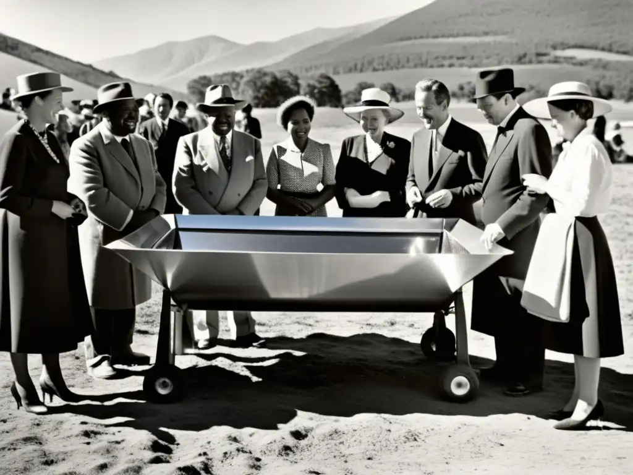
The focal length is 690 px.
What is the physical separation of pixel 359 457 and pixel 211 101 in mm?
2513

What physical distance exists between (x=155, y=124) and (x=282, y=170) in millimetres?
2514

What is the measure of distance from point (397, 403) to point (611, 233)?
6612 millimetres

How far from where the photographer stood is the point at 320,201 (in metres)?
4.52

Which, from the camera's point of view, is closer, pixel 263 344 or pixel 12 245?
pixel 12 245

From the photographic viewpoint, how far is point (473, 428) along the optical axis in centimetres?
339

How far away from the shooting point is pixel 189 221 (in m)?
4.10

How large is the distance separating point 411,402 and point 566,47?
25.1 metres

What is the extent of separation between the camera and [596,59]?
988 inches

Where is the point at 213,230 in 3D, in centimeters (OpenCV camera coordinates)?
(-61, -4, 410)

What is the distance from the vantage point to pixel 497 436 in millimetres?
3307

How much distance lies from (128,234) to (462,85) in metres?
21.2

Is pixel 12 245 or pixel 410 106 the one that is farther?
pixel 410 106

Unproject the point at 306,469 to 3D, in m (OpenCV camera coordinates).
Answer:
(-0.04, 1.00, 2.98)

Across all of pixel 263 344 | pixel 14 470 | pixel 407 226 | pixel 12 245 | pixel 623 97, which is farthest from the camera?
pixel 623 97

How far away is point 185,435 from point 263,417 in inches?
17.1

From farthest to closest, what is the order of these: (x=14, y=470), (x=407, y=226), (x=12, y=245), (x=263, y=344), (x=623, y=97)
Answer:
(x=623, y=97)
(x=263, y=344)
(x=407, y=226)
(x=12, y=245)
(x=14, y=470)

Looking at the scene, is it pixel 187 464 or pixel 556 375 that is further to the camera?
pixel 556 375

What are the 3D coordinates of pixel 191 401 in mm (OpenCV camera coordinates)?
(-678, 889, 3744)

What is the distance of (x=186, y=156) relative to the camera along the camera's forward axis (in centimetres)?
449

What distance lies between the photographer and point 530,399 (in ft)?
12.4

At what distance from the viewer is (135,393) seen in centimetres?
386

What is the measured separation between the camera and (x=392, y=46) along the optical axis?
84.4 ft
